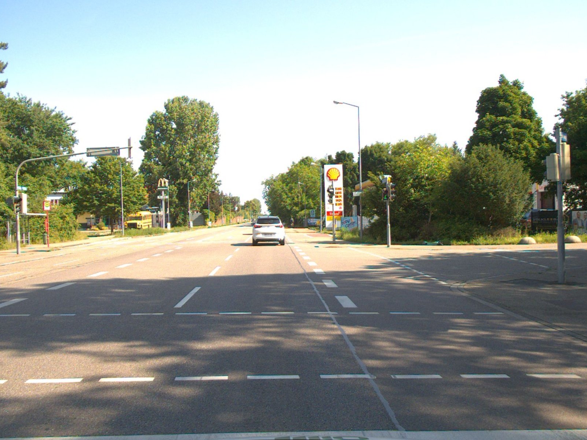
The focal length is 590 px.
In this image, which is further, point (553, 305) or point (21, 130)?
point (21, 130)

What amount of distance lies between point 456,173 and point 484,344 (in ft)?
88.4

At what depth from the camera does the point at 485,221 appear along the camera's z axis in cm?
3278

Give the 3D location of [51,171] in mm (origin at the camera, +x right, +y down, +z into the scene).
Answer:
(-25350, -4835, 61998)

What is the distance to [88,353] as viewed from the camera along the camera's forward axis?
272 inches

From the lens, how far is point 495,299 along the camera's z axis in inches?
454

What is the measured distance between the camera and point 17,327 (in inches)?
338

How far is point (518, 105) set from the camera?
38.0 metres

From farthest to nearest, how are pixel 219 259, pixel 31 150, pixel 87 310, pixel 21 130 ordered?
pixel 21 130 > pixel 31 150 > pixel 219 259 > pixel 87 310

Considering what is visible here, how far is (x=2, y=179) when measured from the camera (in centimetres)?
4350

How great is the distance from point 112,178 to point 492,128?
45.6m

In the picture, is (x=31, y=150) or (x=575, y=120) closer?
(x=575, y=120)

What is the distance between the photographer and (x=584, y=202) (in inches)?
1404

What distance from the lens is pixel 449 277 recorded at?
1537cm

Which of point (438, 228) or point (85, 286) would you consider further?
point (438, 228)

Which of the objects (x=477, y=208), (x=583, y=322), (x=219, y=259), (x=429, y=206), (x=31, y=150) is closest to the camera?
(x=583, y=322)

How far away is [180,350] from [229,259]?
15.8m

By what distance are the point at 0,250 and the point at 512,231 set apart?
32892mm

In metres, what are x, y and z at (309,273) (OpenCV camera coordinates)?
(0.46, 1.42, 16.63)

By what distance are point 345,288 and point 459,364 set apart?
6.86 m

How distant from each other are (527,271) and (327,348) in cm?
1130

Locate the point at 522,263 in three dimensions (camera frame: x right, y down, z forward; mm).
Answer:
(7283, 1308, 18861)

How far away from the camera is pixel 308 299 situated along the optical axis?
1138 cm
